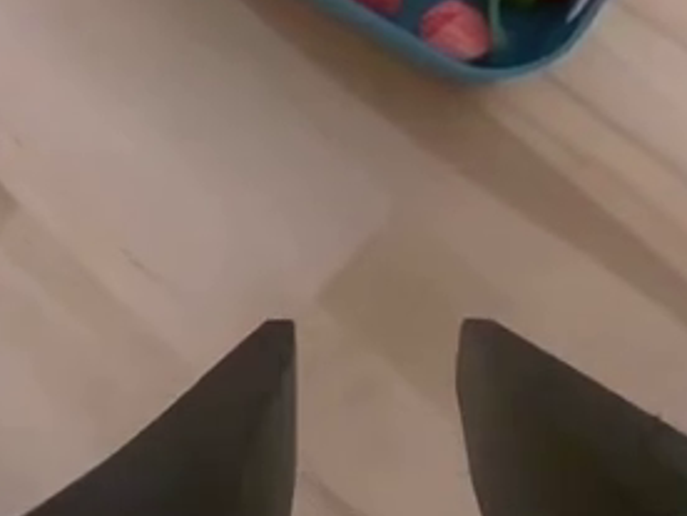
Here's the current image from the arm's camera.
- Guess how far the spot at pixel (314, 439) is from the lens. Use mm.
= 291
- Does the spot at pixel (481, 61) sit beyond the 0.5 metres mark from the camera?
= nope
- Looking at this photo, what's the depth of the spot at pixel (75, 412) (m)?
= 0.293
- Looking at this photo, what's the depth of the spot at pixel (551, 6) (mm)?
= 276
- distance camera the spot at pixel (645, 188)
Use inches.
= 11.5
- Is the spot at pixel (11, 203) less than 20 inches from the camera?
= yep
